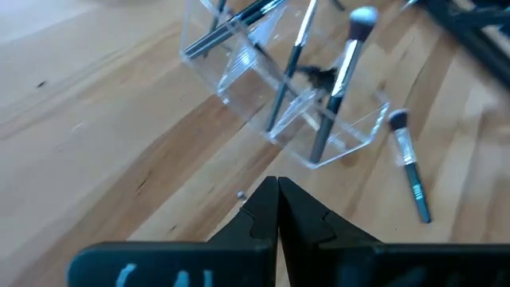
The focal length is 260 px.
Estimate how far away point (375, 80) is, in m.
0.356
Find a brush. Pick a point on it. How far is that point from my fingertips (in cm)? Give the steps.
Where the fingertips would meet: pixel (280, 191), depth ≈ 11.0 cm
Brush: pixel (397, 118), depth ≈ 33.0 cm
Ahead = object depth - fingertip depth = 33.0 - 11.0 = 22.0 cm
Right of the fingertips ≈ 17.0 cm
Down from the fingertips ≈ -5.5 cm
Distance = √(ahead² + right² + down²) = √(22.0² + 17.0² + (-5.5)²) = 28.3 cm
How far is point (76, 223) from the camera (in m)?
0.179
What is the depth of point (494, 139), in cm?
41.4
